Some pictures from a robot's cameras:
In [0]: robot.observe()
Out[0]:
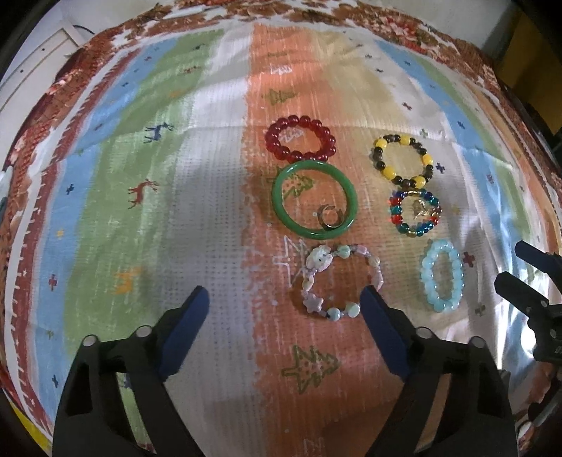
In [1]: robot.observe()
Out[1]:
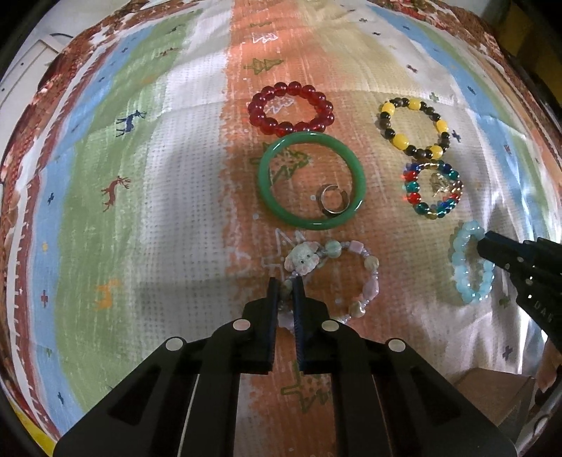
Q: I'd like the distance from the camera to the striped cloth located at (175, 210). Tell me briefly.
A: 13.2 centimeters from the camera.
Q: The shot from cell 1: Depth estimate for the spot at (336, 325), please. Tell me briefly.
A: The depth is 7.7 centimeters.
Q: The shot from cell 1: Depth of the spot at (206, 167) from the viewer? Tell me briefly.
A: Around 14.2 centimeters.
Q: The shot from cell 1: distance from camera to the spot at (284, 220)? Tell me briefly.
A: Maybe 13.2 centimeters.
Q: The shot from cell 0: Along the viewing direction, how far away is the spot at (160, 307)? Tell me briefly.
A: 13.2 centimeters, roughly.
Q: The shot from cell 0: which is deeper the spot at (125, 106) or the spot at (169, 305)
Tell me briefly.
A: Looks like the spot at (125, 106).
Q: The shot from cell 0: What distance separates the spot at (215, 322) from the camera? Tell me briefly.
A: The depth is 13.4 centimeters.
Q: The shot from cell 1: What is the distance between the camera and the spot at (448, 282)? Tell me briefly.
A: About 12.4 centimeters from the camera.
